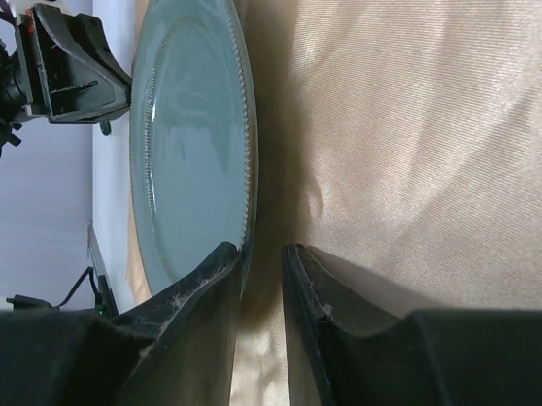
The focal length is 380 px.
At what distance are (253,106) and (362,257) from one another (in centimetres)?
6.9

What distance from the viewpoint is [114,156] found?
520 millimetres

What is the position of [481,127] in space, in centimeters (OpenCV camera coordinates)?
(5.0, -1.8, 9.0)

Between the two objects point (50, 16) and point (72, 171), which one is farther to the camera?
point (72, 171)

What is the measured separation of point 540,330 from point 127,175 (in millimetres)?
457

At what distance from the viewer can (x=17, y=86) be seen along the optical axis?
36.4 centimetres

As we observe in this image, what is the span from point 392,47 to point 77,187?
0.80 meters

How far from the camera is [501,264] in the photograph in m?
0.09

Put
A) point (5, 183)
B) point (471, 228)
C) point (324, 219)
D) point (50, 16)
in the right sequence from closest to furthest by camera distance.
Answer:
1. point (471, 228)
2. point (324, 219)
3. point (50, 16)
4. point (5, 183)

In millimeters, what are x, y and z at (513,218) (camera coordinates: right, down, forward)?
(54, 3, 84)

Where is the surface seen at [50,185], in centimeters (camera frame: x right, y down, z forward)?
(-44.2, -3.6, 75.3)

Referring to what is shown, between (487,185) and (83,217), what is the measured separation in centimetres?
85.8

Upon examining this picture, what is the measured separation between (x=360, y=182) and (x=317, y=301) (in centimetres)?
5.2

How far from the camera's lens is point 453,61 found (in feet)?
0.31

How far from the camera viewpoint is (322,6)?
13.6cm

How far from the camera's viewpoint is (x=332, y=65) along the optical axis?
0.436 ft

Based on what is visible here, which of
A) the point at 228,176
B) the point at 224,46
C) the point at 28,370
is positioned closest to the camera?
the point at 28,370

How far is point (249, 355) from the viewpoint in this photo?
0.638ft

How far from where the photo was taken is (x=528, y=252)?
82 millimetres

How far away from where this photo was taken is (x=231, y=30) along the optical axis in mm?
151

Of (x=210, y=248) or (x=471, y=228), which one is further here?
(x=210, y=248)

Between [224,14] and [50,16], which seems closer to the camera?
[224,14]

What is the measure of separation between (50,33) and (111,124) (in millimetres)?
218
